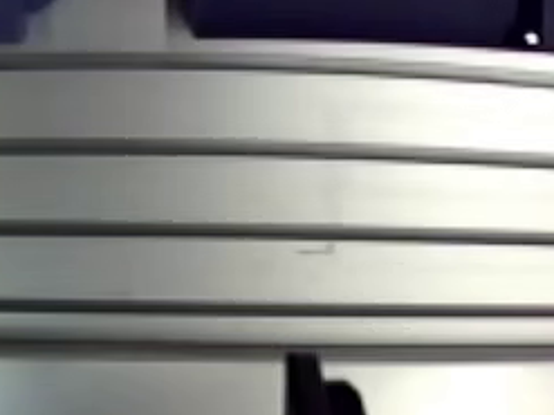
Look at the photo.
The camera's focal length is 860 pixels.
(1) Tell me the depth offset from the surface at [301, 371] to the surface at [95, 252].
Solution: About 353 mm further away.
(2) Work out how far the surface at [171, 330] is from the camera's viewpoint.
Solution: I'd estimate 527 mm.
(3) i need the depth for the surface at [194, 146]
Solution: Somewhere near 500 mm.
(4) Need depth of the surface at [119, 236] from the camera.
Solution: I'd say 506 mm.
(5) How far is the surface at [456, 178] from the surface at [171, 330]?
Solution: Estimated: 198 mm.
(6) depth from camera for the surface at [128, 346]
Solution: About 524 mm.
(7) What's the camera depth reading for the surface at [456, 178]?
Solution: Maybe 513 mm.
